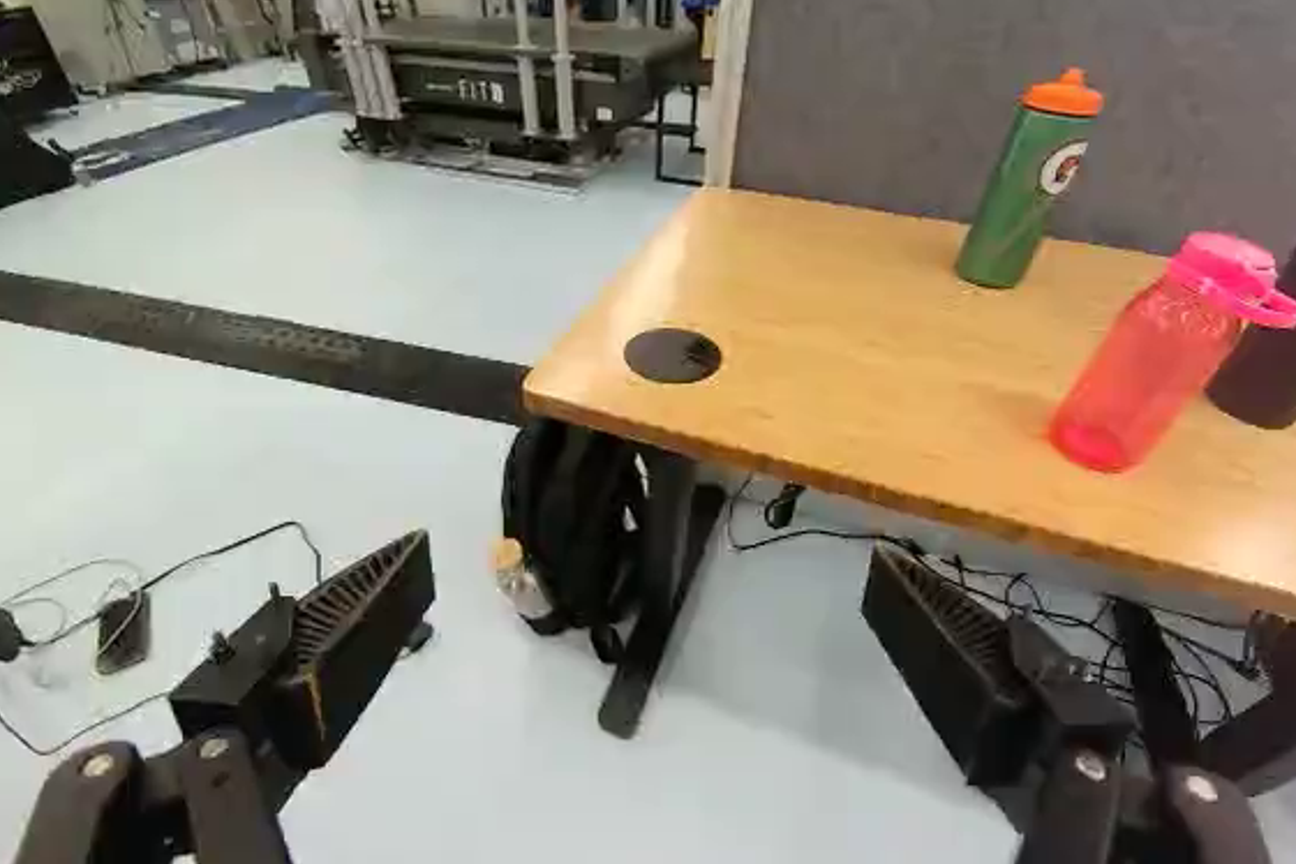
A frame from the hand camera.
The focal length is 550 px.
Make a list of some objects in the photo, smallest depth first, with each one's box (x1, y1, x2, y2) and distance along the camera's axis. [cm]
1. green sports bottle: [956, 67, 1104, 289]; 55.7 cm
2. black backpack: [501, 418, 647, 663]; 85.3 cm
3. treadmill: [381, 16, 698, 155]; 268.8 cm

